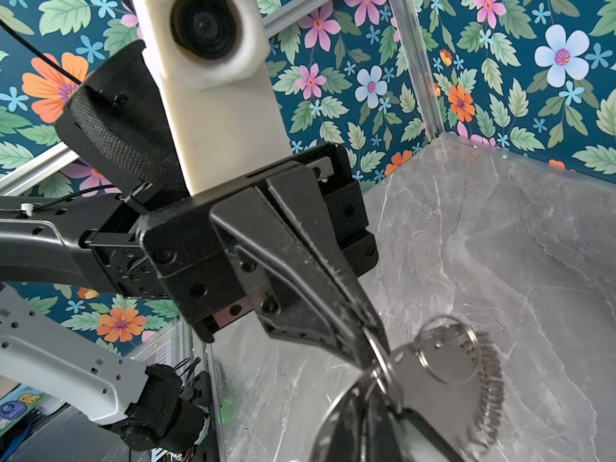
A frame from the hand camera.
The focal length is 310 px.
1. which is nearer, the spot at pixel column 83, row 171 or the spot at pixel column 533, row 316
the spot at pixel column 533, row 316
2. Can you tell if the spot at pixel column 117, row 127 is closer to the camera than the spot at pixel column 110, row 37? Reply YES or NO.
YES
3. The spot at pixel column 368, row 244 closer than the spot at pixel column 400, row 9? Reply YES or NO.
YES
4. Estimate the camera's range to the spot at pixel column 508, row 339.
0.372 m
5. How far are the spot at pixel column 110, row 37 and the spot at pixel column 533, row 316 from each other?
0.768 m
